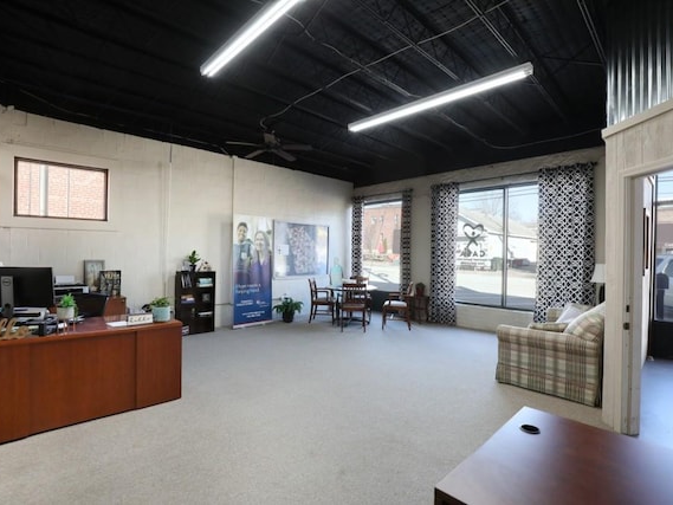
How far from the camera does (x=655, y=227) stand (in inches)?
203

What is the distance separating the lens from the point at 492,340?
586 centimetres

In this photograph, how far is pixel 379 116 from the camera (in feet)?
15.7

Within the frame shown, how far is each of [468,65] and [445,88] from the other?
46 cm

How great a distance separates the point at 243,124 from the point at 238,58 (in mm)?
1936

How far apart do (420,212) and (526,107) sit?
2817mm

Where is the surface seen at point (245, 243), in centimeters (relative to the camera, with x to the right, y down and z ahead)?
(-183, -19, 668)

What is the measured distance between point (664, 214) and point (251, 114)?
20.8 feet

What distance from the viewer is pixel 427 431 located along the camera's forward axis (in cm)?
283

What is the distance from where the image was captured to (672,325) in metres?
5.04

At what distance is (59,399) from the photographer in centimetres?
271

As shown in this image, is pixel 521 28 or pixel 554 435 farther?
pixel 521 28

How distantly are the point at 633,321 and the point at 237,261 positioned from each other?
5.73 metres

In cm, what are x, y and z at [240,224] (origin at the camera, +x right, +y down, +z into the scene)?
(-191, -56, 661)

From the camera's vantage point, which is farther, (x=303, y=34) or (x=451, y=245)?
(x=451, y=245)

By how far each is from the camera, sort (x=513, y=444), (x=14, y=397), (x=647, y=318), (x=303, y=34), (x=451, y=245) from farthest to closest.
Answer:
(x=451, y=245), (x=647, y=318), (x=303, y=34), (x=14, y=397), (x=513, y=444)

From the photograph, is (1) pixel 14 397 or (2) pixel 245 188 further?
(2) pixel 245 188

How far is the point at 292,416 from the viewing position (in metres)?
3.00

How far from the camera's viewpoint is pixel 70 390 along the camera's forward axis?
2.75 meters

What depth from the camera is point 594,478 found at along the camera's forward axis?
126cm

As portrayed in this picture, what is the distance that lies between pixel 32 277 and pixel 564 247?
6.92 metres

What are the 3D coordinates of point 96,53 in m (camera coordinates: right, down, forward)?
(-2.65, -2.19, 3.60)

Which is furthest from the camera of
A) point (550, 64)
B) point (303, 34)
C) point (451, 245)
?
point (451, 245)
